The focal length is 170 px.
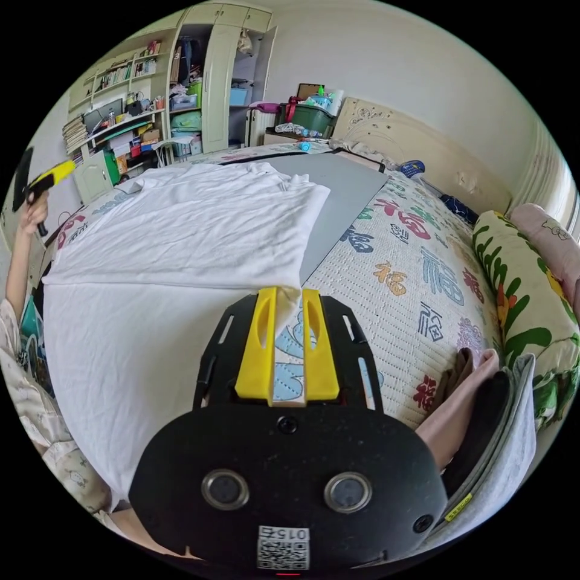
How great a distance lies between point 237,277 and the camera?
21.8cm

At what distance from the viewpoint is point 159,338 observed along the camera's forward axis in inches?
6.77

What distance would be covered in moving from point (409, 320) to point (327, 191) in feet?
1.251

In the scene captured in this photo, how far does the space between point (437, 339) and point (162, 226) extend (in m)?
0.590

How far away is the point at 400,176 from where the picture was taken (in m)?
1.146

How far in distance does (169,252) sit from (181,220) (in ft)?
0.320

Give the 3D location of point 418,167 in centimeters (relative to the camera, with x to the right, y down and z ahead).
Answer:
(142.5, -142.1, 122.0)

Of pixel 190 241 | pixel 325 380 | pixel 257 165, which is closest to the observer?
pixel 325 380

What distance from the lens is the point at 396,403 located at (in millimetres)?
183

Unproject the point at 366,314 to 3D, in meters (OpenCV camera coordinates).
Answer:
(0.123, 0.028, 0.255)

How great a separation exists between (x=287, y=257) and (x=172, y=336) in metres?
0.187

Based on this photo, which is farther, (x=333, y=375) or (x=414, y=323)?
(x=414, y=323)

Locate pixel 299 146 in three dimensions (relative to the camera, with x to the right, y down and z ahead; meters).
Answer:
(0.085, -1.192, 1.044)

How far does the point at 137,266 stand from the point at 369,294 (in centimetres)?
40.5

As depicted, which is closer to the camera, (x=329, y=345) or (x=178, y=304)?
(x=329, y=345)

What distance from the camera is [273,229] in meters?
0.287

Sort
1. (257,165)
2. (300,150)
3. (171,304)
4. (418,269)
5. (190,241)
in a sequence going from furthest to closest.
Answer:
(300,150), (257,165), (418,269), (190,241), (171,304)

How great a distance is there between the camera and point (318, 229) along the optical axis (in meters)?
0.348

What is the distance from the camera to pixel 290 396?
18.1 centimetres

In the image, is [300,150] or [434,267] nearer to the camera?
[434,267]

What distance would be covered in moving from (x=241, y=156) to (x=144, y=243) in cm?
83.8

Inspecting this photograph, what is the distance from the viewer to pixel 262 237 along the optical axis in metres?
0.272

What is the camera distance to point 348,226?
37.8 centimetres
